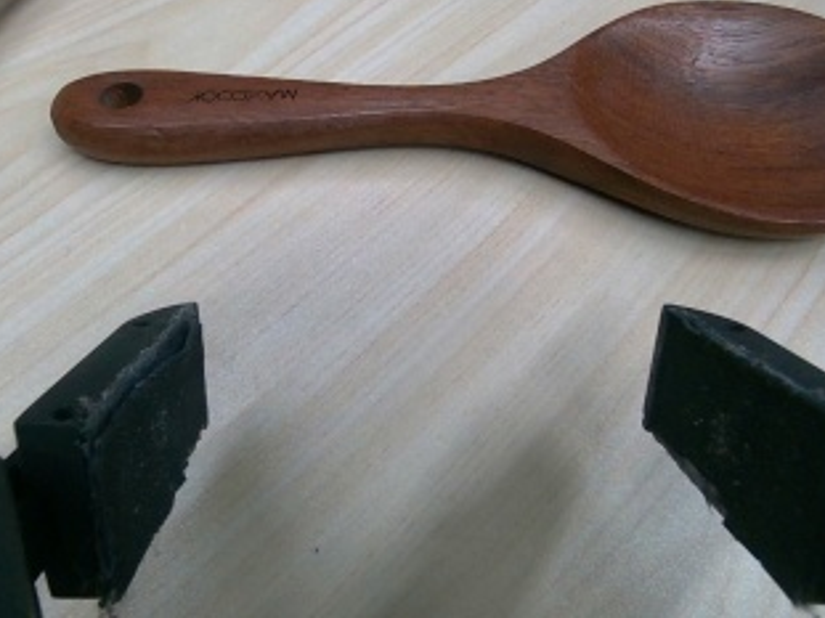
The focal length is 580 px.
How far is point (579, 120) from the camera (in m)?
0.141
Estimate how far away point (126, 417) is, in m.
0.068
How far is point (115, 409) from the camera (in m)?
0.065
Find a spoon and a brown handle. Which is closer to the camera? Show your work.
Spoon: at (717, 110), depth: about 15.7 cm
Brown handle: at (139, 118), depth: about 13.6 cm
Comparison: 13.6 < 15.7
Closer: brown handle
